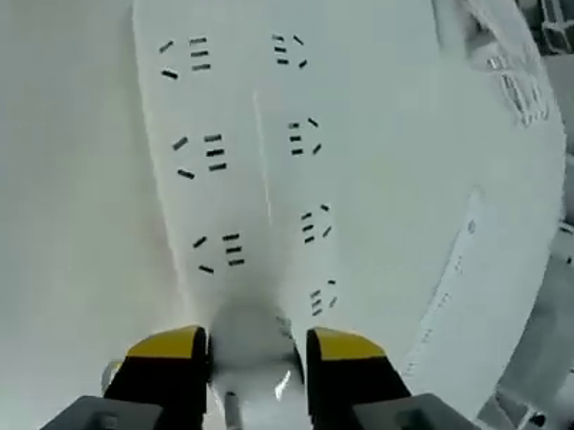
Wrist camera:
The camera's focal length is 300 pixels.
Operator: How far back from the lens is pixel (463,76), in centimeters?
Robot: 25.4 centimeters
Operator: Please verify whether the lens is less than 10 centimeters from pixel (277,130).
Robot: no
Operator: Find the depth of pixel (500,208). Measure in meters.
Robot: 0.334 meters
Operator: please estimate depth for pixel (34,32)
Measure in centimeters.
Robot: 9.7 centimeters
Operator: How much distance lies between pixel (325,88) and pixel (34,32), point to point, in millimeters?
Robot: 181 millimeters
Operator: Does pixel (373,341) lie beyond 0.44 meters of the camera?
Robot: no
